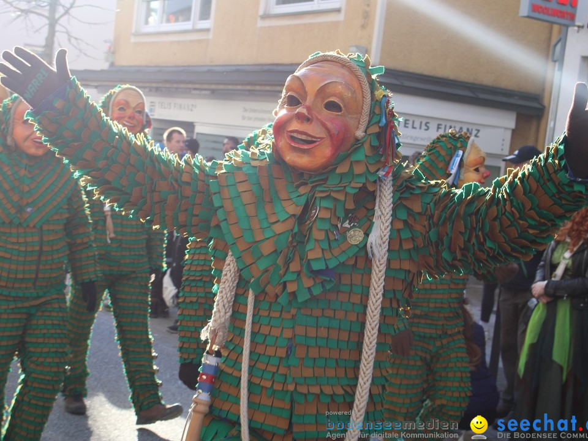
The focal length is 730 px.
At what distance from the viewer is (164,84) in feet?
48.5

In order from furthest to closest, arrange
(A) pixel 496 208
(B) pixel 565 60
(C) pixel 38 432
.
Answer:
1. (B) pixel 565 60
2. (C) pixel 38 432
3. (A) pixel 496 208

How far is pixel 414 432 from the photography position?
14.5 feet

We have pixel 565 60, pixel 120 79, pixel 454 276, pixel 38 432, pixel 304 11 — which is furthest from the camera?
pixel 120 79

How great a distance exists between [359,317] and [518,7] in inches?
439

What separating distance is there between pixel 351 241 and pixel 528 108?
10.9 m

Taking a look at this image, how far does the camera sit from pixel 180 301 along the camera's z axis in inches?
160

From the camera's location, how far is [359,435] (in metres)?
2.51

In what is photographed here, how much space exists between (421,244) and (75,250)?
8.45 ft

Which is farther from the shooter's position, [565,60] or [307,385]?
[565,60]

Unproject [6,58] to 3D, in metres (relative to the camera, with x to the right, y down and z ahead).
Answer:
(-0.96, -0.54, 2.42)

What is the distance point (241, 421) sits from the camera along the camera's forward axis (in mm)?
2472

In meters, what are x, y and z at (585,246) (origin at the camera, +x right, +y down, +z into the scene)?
(1.89, 0.17, 4.78)

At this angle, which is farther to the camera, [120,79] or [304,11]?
[120,79]

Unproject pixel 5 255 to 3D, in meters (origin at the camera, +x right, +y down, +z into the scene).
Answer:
(-1.60, 0.20, 4.05)

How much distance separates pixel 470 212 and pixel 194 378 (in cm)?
191

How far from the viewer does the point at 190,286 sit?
13.2 feet

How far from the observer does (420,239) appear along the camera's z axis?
2611 mm

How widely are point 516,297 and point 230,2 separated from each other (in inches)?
382

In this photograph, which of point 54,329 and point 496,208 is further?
point 54,329

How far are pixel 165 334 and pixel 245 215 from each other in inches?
212

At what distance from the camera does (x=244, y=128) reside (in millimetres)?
13557

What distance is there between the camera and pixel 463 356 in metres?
4.70
